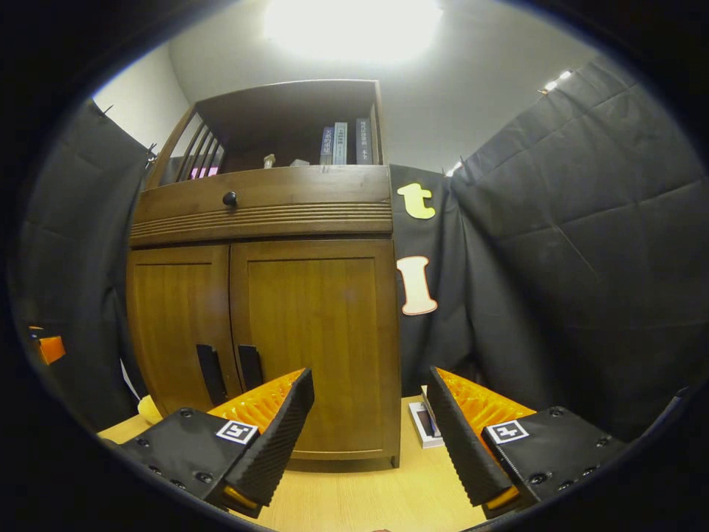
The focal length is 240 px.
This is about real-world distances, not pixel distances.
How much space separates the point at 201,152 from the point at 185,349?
694 millimetres

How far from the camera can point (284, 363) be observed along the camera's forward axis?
0.338m

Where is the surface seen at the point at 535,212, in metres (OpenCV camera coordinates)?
(0.660, -0.232, 0.668)

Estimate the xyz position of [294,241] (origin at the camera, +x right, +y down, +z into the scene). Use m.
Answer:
(-0.095, -0.043, 0.365)

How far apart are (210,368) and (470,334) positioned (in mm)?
1106

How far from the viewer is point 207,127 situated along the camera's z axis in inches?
22.99

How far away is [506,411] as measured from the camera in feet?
0.239

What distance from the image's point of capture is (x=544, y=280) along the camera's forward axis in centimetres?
63.2

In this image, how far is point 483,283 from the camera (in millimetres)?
980

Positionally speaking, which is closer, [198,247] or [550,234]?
[198,247]

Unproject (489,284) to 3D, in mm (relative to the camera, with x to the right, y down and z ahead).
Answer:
(610, 95, 948)

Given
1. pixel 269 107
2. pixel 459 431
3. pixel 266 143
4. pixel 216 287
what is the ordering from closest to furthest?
pixel 459 431 < pixel 216 287 < pixel 269 107 < pixel 266 143

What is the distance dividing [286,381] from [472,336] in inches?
44.35

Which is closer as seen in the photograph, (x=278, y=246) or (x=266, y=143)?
(x=278, y=246)

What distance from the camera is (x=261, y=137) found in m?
0.719

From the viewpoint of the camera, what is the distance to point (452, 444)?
7.3cm

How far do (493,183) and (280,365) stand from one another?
45.17 inches

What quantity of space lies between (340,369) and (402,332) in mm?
796

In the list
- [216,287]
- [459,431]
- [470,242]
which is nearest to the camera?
[459,431]

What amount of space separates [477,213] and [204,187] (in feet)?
3.760

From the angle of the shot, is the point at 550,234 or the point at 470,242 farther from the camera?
the point at 470,242

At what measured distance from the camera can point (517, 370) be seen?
0.703 metres

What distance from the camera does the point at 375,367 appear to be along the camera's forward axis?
35.0cm
